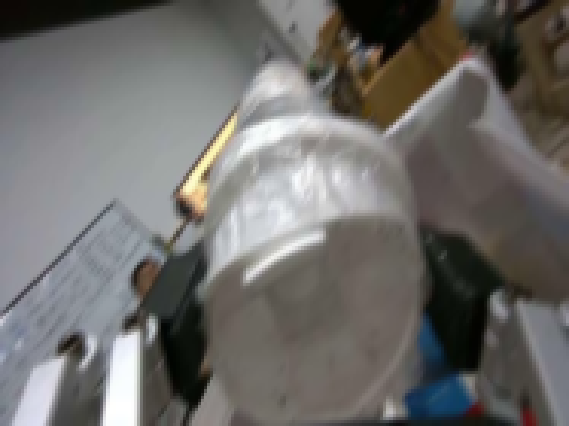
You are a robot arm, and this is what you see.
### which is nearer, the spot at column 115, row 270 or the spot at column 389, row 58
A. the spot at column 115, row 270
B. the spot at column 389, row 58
B

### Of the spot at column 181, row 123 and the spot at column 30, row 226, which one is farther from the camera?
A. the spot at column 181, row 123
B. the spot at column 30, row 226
A

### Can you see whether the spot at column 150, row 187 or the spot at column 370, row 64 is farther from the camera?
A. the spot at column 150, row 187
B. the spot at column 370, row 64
A

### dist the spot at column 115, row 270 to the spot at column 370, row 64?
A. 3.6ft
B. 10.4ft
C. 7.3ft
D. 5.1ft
C

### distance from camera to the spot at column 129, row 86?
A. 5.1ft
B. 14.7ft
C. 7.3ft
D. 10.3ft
D

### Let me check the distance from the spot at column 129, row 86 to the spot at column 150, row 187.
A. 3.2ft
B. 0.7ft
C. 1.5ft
A

